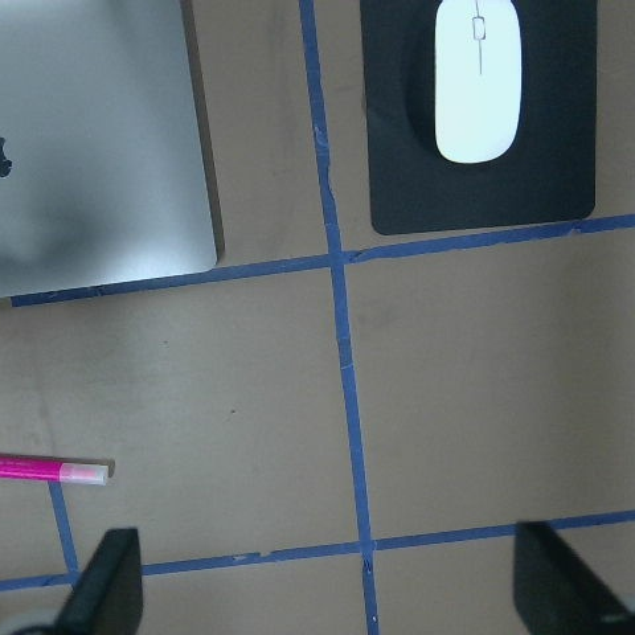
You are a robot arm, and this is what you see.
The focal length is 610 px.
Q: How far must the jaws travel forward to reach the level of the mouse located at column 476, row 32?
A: 27 centimeters
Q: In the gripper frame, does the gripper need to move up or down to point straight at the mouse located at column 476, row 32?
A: up
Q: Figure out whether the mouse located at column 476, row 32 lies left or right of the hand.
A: right
